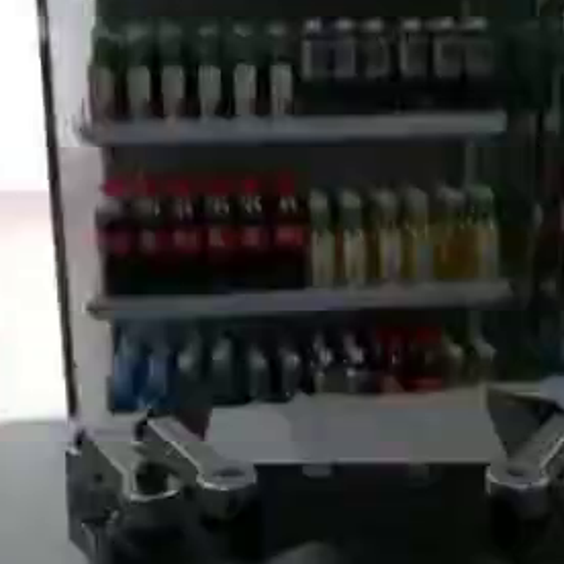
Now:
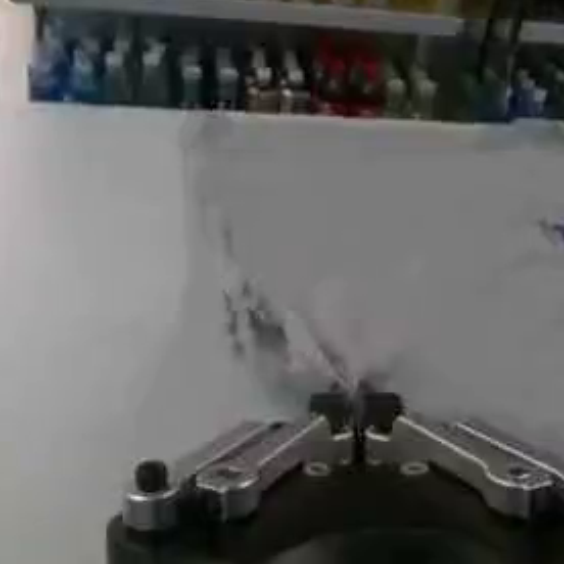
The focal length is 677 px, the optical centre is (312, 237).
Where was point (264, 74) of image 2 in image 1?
[326, 357]
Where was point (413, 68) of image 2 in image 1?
[469, 333]
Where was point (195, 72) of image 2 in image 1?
[261, 363]
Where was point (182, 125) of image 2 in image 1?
[259, 420]
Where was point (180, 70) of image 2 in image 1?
[247, 362]
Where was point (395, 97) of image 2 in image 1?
[455, 362]
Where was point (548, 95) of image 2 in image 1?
out of view
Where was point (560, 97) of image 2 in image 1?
out of view
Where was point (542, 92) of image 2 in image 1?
out of view
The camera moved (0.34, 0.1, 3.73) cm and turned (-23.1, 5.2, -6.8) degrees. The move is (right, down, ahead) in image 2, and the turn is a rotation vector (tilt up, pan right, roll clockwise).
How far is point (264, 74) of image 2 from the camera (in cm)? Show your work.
Match in image 1: (326, 357)
Lens distortion: small
Without the rotation = (326, 357) rotated by (23.1, -5.2, 6.8) degrees = (266, 78)
Parallax in y = 78 - 74 = 4 px, too small to triangulate
Depth by eye ~ 137.7 cm
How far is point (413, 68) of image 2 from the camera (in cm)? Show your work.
Match in image 1: (469, 333)
Lens distortion: small
Without the rotation = (469, 333) rotated by (23.1, -5.2, 6.8) degrees = (411, 71)
Parallax in y = 71 - 68 = 3 px, too small to triangulate
Depth by eye ~ 152.8 cm
